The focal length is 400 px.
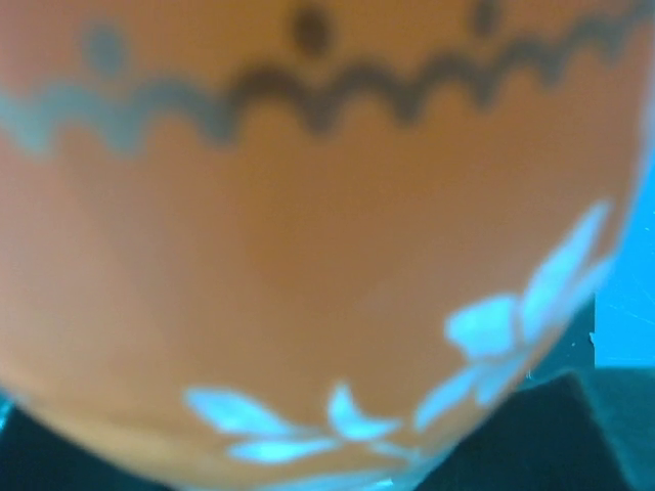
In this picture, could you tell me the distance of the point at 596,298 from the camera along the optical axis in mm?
348

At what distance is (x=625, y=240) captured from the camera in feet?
1.20

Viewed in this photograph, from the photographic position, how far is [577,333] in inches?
13.20

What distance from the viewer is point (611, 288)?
35.1cm

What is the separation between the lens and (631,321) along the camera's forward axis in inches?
13.50

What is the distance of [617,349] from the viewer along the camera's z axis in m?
0.33
